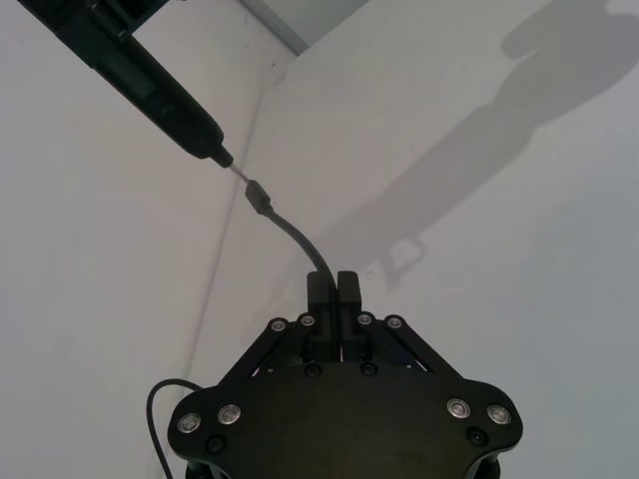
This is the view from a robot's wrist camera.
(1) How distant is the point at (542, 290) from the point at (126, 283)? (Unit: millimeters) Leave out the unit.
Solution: 465
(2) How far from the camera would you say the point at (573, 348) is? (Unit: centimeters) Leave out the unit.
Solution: 22.8
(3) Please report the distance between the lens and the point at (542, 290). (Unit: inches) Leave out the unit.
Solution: 10.0
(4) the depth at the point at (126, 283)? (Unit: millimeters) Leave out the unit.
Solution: 501
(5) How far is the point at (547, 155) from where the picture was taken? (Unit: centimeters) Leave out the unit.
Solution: 29.1
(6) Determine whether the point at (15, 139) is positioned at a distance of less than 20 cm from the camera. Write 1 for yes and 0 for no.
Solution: 0
